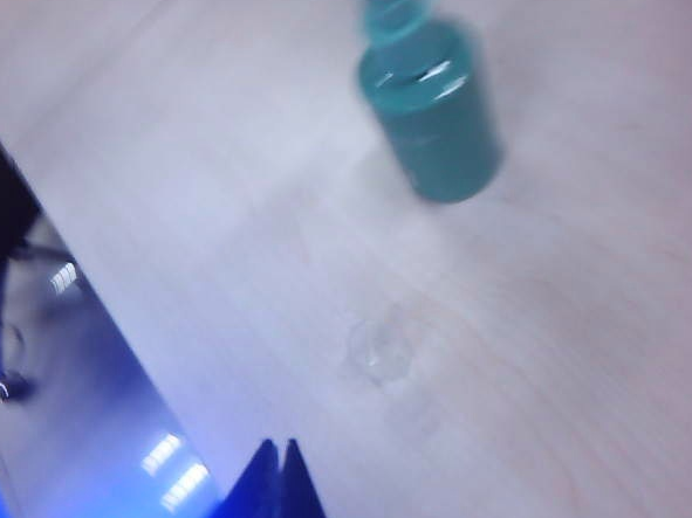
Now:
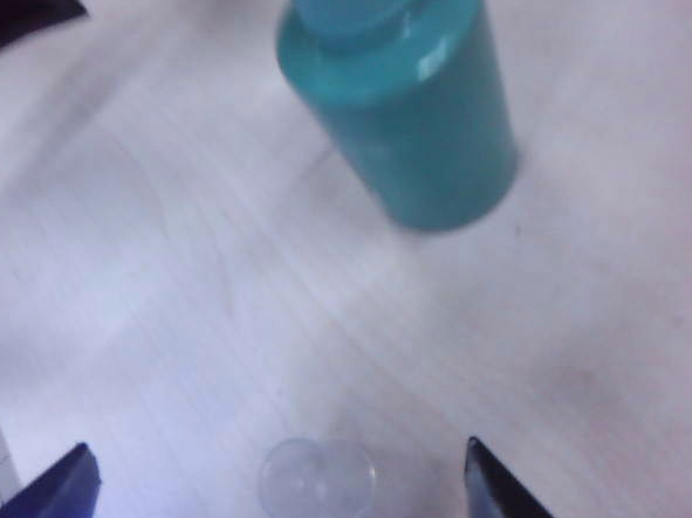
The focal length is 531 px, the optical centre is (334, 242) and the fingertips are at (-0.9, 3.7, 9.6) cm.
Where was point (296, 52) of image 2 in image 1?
[370, 79]
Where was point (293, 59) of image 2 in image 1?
[368, 83]
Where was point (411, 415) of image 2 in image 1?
[436, 315]
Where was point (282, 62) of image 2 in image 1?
[362, 84]
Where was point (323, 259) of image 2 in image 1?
[371, 220]
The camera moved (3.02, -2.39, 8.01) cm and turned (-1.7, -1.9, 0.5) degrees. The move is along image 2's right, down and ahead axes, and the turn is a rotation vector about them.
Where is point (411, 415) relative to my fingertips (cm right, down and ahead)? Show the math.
In image 1: (436, 315)
Lens distortion: small
With the camera's turn undone = (436, 315) rotated by (1.7, 1.9, -0.5) degrees = (455, 298)
Shift in y = 298 - 415 = -117 px
Pixels from centre = 298 - 242 = 56 px
Depth = (focal length * move down - pixels from centre * move ahead) / shift = (531 * (-2.39) - 56 * 8.01) / (-117) = (-1269.09 - 448.56) / (-117) = -1717.65 / (-117) = 14.7 cm
Right of the camera = (x - centre x) * depth / focal length = (411 - 334) * 14.7 / 531 = 2.1 cm
Down from the camera = (y - centre y) * depth / focal length = (415 - 242) * 14.7 / 531 = 4.8 cm
Offset = (right, down, depth) - fingertips = (2.1, 4.8, 14.7) - (-0.9, 3.7, 9.6) = (3.0, 1.1, 5.1) cm
If I closed now, would that point be between the fingertips? no
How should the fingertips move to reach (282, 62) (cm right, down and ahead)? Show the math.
In image 1: (362, 84)
Lens distortion: small
With the camera's turn undone = (362, 84) rotated by (1.7, 1.9, -0.5) degrees = (379, 66)
Shift in x = 379 - 282 = 97 px
Pixels from centre = 379 - 334 = 45 px
Depth = (focal length * move right - pixels from centre * move ahead) / shift = (531 * 3.02 - 45 * 8.01) / 97 = (1603.62 - 360.45) / 97 = 1243.17 / 97 = 12.8 cm
Right of the camera = (x - centre x) * depth / focal length = (282 - 334) * 12.8 / 531 = -1.3 cm
Down from the camera = (y - centre y) * depth / focal length = (62 - 242) * 12.8 / 531 = -4.3 cm
Offset = (right, down, depth) - fingertips = (-1.3, -4.3, 12.8) - (-0.9, 3.7, 9.6) = (-0.4, -8.0, 3.2) cm
If I closed now, would that point be between the fingertips? no
